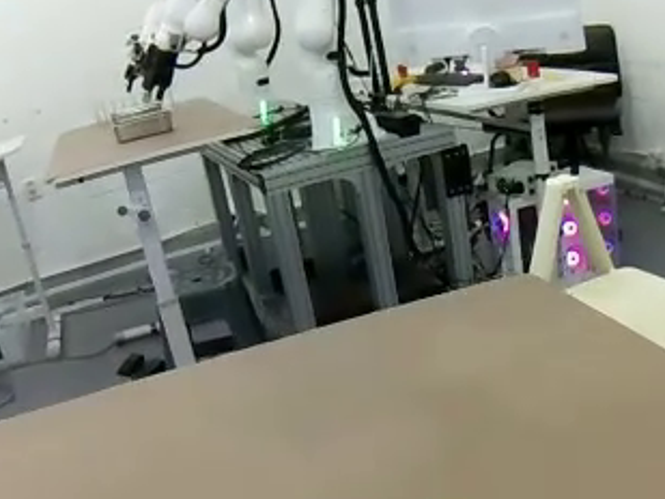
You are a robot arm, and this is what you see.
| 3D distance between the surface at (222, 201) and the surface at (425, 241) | 0.91 meters |
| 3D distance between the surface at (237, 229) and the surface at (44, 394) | 1.03 meters |
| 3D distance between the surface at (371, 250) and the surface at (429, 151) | 0.37 meters |
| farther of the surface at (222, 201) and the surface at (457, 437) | the surface at (222, 201) |
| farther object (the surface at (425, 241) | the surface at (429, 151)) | the surface at (425, 241) |
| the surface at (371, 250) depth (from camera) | 2.49 meters |
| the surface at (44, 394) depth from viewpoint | 2.96 meters |
